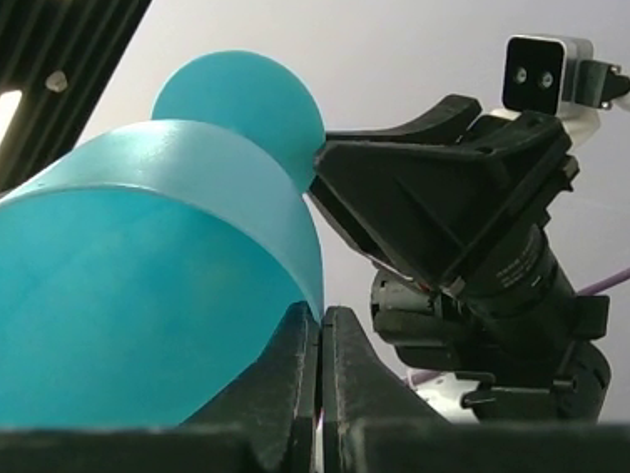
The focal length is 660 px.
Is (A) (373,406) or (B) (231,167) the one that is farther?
(B) (231,167)

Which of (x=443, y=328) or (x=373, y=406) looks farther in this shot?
(x=443, y=328)

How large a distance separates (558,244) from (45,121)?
2.89 m

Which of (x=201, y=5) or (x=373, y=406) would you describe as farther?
(x=201, y=5)

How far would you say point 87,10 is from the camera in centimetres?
276.9

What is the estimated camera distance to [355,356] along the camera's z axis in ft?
0.35

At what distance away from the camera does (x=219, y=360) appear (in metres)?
0.18

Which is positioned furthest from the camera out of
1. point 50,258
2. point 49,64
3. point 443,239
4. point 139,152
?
point 49,64

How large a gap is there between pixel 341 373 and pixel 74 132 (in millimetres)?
3600

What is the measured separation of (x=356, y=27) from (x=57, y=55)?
2.44m

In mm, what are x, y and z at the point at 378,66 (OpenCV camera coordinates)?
(74, -198, 762)

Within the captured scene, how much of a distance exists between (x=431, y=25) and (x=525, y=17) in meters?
0.10

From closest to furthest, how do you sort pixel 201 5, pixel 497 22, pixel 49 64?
pixel 497 22 < pixel 201 5 < pixel 49 64

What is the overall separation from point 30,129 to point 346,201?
3.15 m

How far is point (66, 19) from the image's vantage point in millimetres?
2693

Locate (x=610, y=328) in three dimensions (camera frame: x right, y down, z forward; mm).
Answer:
(345, 107, 755)

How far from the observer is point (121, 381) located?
0.17 metres

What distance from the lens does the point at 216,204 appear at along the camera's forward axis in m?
0.13

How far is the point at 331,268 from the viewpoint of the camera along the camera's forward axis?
35.35 inches

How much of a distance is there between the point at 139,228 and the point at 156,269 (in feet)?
0.04

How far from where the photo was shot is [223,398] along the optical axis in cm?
9.0

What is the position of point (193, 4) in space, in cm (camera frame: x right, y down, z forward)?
(-15.4, -29.4, 83.1)

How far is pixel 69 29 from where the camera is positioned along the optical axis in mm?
2761
